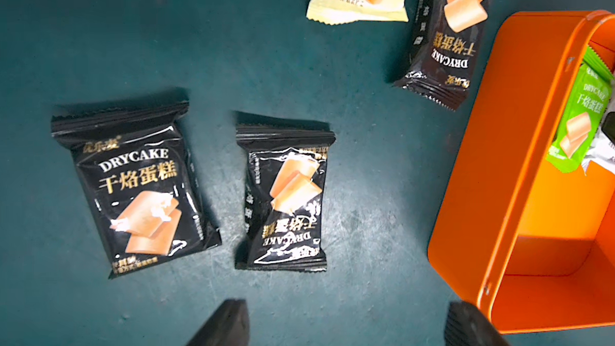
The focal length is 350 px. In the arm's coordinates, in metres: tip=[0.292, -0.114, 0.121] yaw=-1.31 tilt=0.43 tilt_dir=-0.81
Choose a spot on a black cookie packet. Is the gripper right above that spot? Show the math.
Black cookie packet: at (287, 152)
Where the gripper would land: (282, 184)
Gap right in the image ≈ 0.004 m
Gap up in the image ≈ 0.015 m
Image right, in the arm's axes = (cos(yaw), sin(yaw)) = (cos(-1.31), sin(-1.31)) = (0.258, -0.966)
Image up, in the arm's axes = (-sin(yaw), cos(yaw)) = (0.966, 0.258)
Move = gap right · image right + gap up · image up = 0.004 · (0.258, -0.966) + 0.015 · (0.966, 0.258) = (0.016, 0.000) m
Goal = tip + move = (0.292, -0.114) + (0.016, 0.000) = (0.308, -0.114) m
Length of the move = √(0.016² + 0.000²) = 0.016 m
Lined up (within 0.02 m)? 0.016 < 0.02, so yes
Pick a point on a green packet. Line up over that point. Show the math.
Green packet: at (593, 80)
Where the gripper would land: (282, 184)
Gap right in the image ≈ 0.223 m
Gap up in the image ≈ 0.039 m
Image right, in the arm's axes = (cos(yaw), sin(yaw)) = (cos(-1.31), sin(-1.31)) = (0.258, -0.966)
Image up, in the arm's axes = (-sin(yaw), cos(yaw)) = (0.966, 0.258)
Move = gap right · image right + gap up · image up = 0.223 · (0.258, -0.966) + 0.039 · (0.966, 0.258) = (0.095, -0.205) m
Goal = tip + move = (0.292, -0.114) + (0.095, -0.205) = (0.387, -0.319) m
Length of the move = √(0.095² + (-0.205)²) = 0.226 m
Lined up before the move (within 0.02 m)? 0.226 ≥ 0.02, so no
